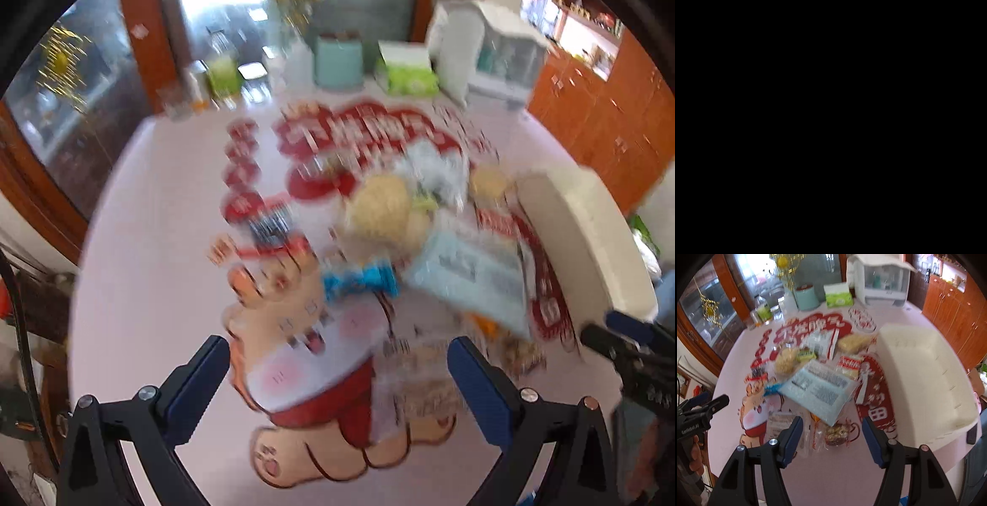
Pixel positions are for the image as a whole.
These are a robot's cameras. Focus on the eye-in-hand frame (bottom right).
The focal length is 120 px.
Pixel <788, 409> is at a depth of 11 in.
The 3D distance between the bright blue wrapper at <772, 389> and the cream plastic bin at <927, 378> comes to 17 in.
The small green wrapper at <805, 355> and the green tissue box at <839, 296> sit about 15 in from each other.
